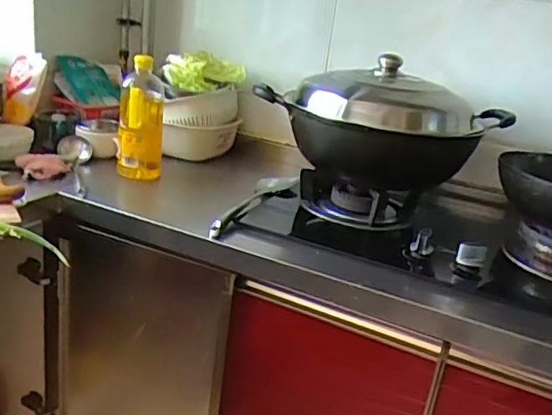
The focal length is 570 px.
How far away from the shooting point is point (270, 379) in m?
1.013

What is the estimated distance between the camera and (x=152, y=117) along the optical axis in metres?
1.211

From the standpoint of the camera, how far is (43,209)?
110.7cm

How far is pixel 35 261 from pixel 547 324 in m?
0.945

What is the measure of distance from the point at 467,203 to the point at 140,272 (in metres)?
0.736

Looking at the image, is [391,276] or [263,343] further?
[263,343]

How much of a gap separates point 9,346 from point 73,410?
0.652ft

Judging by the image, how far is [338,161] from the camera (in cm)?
106.1

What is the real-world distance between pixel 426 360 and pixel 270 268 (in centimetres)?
28.0

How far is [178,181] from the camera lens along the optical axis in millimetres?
1342

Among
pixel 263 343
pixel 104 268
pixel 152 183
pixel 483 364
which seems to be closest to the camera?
pixel 483 364

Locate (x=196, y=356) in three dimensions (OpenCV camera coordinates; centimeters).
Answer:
(-15.1, 28.1, 107.4)

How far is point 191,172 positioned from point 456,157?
2.067 feet

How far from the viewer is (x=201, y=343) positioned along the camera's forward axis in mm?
1056

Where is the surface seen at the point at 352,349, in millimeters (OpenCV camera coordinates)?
(124, 230, 920)

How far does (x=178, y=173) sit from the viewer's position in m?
1.342

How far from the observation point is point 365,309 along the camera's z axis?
88.2 centimetres

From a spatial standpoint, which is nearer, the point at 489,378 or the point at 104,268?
the point at 489,378

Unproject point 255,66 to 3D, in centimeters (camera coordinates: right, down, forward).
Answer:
(-9.0, -61.9, 248.6)

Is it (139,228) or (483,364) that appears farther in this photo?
(139,228)

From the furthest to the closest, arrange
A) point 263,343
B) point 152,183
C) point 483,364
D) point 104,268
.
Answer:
point 152,183 → point 104,268 → point 263,343 → point 483,364

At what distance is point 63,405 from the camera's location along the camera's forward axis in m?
1.260

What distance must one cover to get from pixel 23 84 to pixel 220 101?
0.459 m
